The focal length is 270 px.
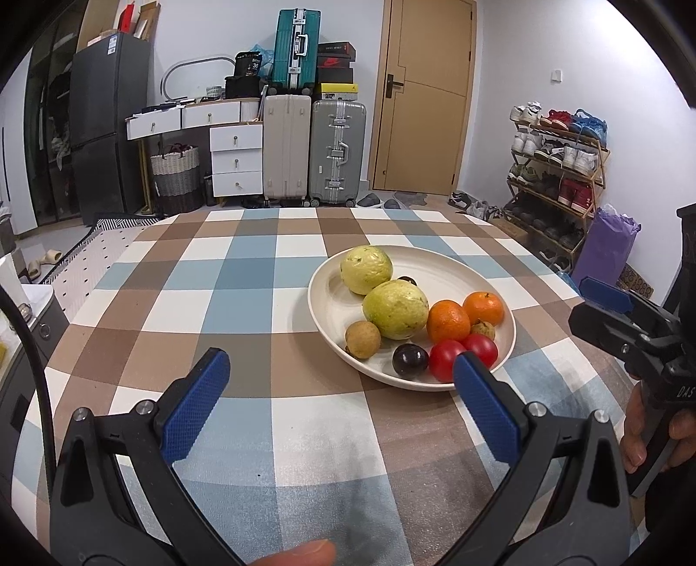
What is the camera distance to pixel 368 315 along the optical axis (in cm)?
25.2

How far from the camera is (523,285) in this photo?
1.275ft

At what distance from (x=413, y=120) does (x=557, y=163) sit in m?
1.52

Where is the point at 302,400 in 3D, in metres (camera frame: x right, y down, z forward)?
(-0.032, 0.106, 0.206)

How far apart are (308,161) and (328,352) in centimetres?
193.9

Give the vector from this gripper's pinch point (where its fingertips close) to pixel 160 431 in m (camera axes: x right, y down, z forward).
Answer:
(-0.053, 0.012, -0.075)

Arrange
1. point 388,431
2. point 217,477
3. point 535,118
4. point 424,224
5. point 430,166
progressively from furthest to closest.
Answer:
point 430,166
point 535,118
point 424,224
point 388,431
point 217,477

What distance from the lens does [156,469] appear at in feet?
0.13

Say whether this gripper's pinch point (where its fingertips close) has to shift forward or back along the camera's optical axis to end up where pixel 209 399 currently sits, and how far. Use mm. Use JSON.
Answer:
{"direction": "back", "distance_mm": 44}

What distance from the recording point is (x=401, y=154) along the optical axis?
2.53 meters

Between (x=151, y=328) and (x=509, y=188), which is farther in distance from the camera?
(x=509, y=188)

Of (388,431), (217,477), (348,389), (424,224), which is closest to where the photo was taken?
(217,477)

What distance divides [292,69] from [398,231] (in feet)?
6.09

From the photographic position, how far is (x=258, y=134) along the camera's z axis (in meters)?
1.76

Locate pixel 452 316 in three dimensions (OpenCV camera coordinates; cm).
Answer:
(10.8, 4.1, 24.2)

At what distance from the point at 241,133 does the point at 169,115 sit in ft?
2.06

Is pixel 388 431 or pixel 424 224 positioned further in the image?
pixel 424 224

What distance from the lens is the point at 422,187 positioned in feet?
9.06

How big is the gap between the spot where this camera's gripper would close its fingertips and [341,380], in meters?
0.11

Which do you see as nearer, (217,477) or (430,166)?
(217,477)

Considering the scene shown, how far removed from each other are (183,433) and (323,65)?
2344 mm

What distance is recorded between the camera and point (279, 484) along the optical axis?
140mm

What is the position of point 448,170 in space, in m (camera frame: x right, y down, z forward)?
(1.212, -1.163, 2.684)

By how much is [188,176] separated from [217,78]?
927mm

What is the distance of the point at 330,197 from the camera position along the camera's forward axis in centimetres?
205.2

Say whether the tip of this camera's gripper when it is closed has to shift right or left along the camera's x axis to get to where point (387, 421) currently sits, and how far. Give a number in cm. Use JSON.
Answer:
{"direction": "right", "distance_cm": 3.9}

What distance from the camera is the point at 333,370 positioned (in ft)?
0.77
